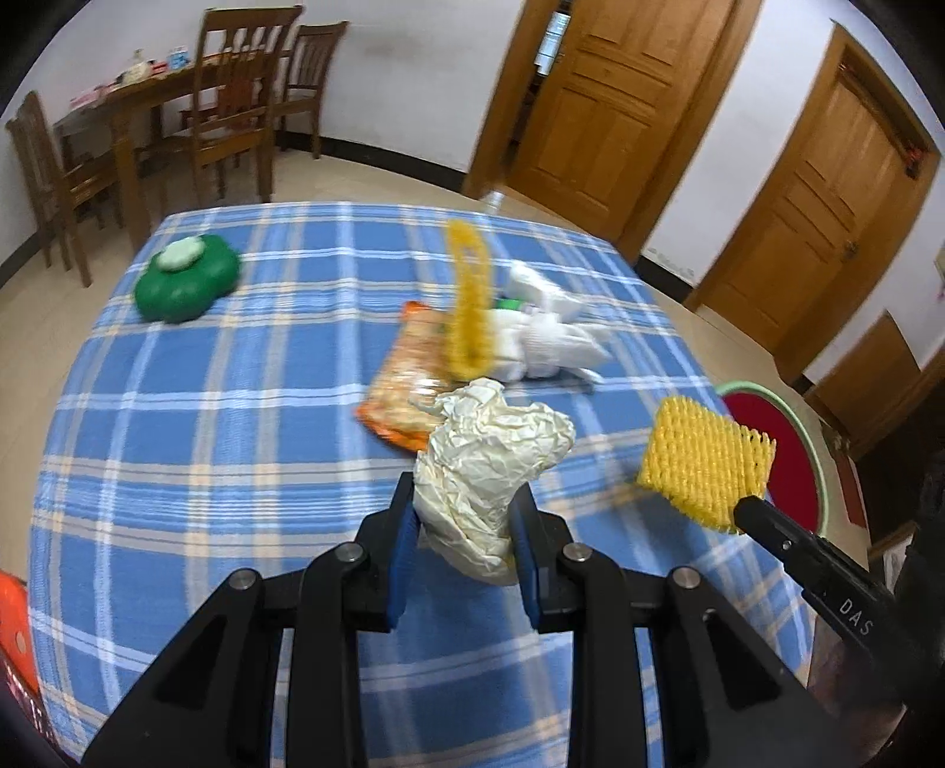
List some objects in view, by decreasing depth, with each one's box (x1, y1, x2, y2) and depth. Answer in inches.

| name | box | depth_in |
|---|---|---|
| orange snack package | [355, 301, 456, 451] | 7.7 |
| green round object | [134, 236, 240, 323] | 7.3 |

